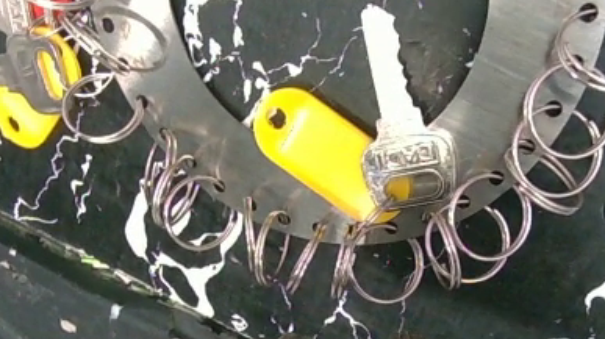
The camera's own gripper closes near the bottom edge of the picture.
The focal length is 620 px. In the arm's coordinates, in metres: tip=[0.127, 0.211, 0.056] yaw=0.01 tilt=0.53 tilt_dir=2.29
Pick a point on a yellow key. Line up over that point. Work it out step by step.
Yellow key: pixel (302, 135)
Going straight down, the gripper lands at: (385, 254)
Error right in the picture ≈ -0.023 m
Error up in the picture ≈ 0.036 m
Picture right, in the arm's axes = (cos(yaw), sin(yaw)) = (cos(0.01), sin(0.01)) = (1.000, 0.010)
Picture up, in the arm's axes = (-sin(yaw), cos(yaw)) = (-0.010, 1.000)
Move = error right × picture right + error up × picture up = -0.023 × (1.000, 0.010) + 0.036 × (-0.010, 1.000) = (-0.023, 0.036) m
Target = tip + move = (0.127, 0.211) + (-0.023, 0.036) = (0.104, 0.247) m
Distance to move = √((-0.023)² + 0.036²) = 0.043 m
Lined up before moving (within 0.02 m)? 0.043 ≥ 0.02, so no
